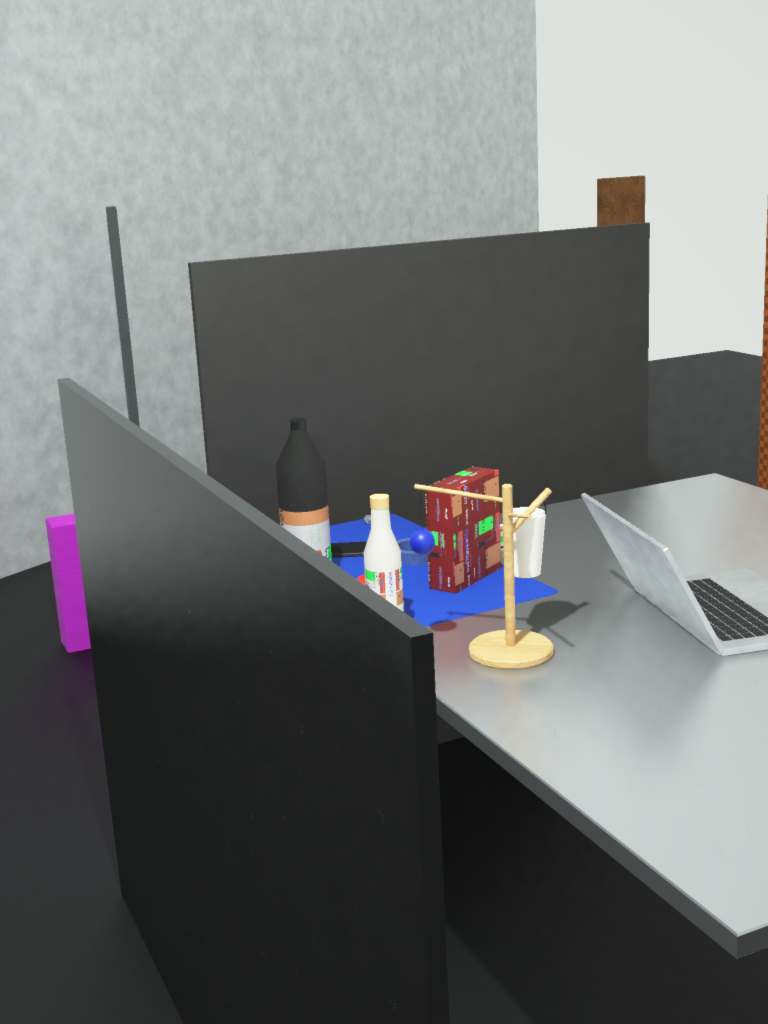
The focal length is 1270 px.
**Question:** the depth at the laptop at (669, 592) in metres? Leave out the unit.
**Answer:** 1.98

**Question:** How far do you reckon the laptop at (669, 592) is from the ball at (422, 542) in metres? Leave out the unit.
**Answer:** 0.40

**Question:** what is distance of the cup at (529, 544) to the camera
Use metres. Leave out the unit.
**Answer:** 1.96

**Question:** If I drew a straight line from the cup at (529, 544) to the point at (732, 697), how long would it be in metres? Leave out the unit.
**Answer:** 0.38

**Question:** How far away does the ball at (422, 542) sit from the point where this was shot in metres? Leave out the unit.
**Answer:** 1.94

